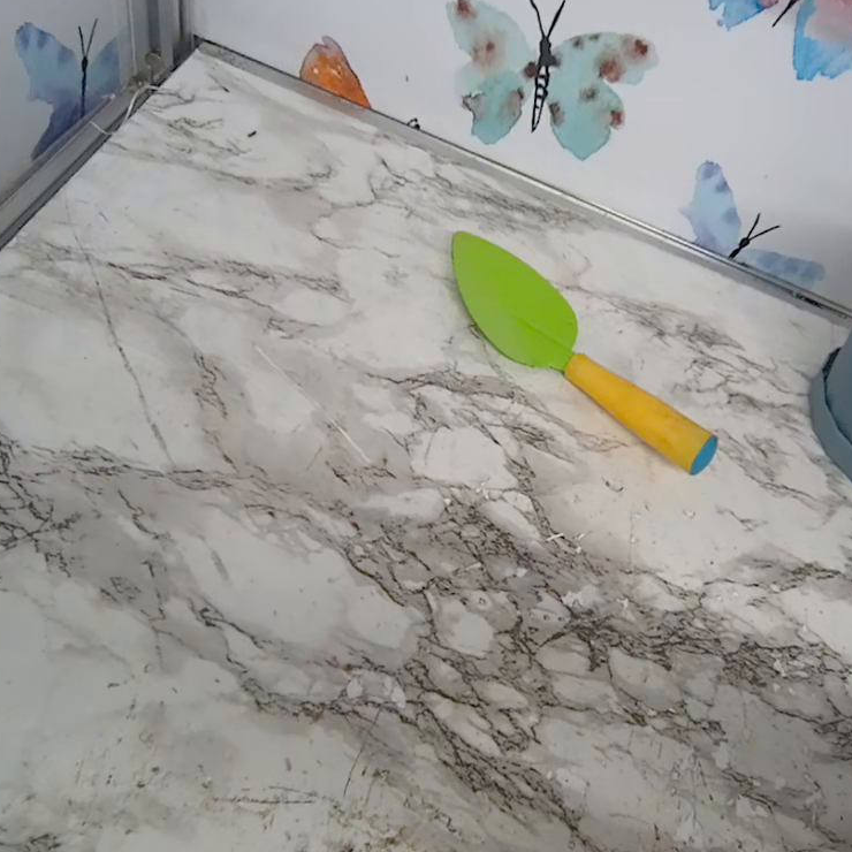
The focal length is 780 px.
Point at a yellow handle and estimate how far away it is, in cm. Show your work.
Location: (671, 434)
Edge pixels: (565, 367), (710, 459)
Apparent size = sqrt((710 - 565)^2 + (459 - 367)^2) = 172 px
Physical size ≈ 10.3 cm
Depth = focal length * physical size / apparent size = 780 * 10.3 / 172 = 46.7 cm
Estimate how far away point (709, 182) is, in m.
0.61
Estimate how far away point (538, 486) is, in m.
0.43
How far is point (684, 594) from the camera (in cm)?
41.5
